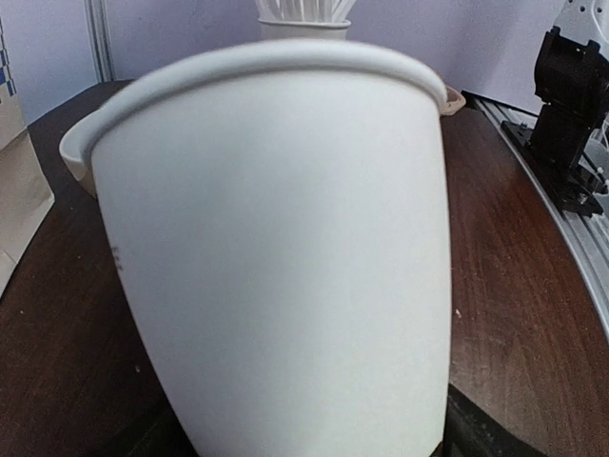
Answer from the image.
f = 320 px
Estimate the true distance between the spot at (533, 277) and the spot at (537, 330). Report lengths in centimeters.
4.5 centimeters
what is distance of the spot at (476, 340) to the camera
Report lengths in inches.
5.8 inches
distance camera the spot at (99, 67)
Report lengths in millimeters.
502 millimeters
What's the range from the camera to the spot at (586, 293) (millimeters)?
171 millimeters
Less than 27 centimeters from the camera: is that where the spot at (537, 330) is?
Yes
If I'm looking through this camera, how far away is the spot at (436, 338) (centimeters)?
6.0 centimeters
